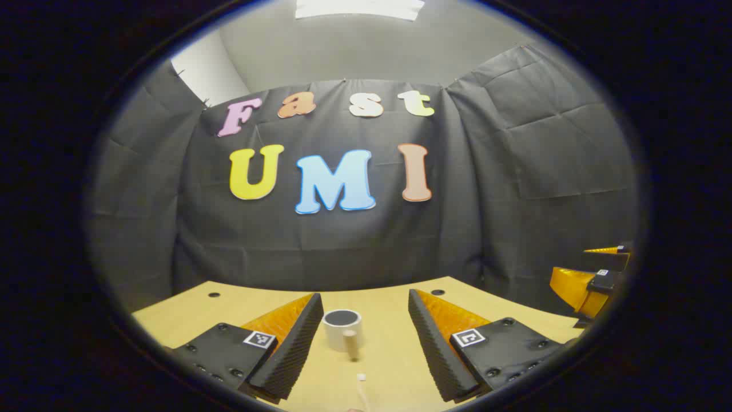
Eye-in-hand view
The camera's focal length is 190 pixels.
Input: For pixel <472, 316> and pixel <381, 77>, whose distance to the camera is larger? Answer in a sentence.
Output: For pixel <472, 316> versus pixel <381, 77>, the deeper object is pixel <381, 77>.
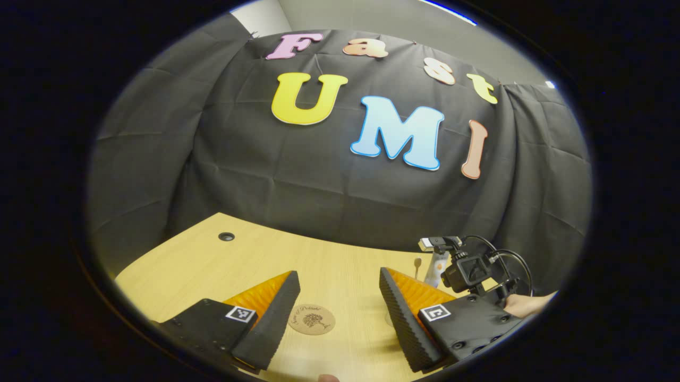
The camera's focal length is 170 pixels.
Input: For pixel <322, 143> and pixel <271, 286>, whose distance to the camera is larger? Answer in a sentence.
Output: For pixel <322, 143> versus pixel <271, 286>, the deeper object is pixel <322, 143>.
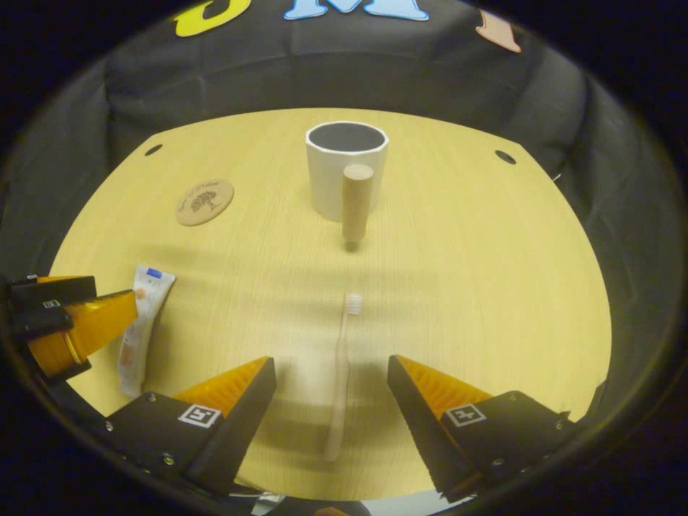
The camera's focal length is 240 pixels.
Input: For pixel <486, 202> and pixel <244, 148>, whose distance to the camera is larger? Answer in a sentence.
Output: For pixel <486, 202> versus pixel <244, 148>, the deeper object is pixel <244, 148>.
